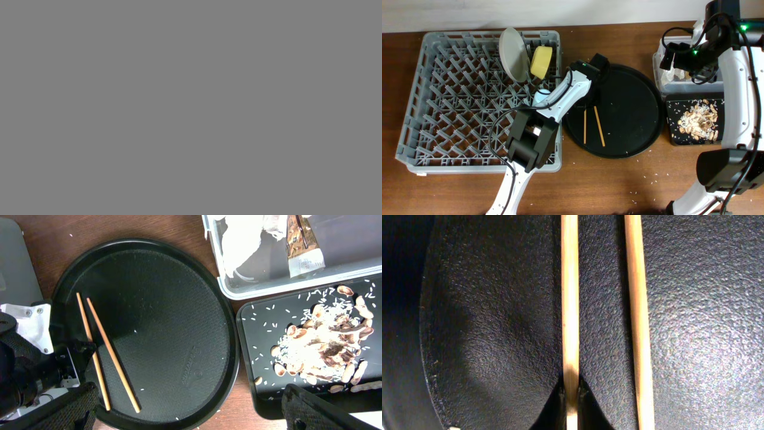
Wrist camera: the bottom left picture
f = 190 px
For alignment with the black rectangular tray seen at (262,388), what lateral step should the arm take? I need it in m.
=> Maybe 0.124 meters to the right.
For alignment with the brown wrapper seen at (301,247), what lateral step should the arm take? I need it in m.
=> Maybe 0.126 meters to the right.
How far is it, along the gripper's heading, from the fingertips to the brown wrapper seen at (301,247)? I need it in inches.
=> 6.3 inches along the approach axis.
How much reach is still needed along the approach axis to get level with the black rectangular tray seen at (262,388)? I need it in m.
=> 0.180 meters forward.
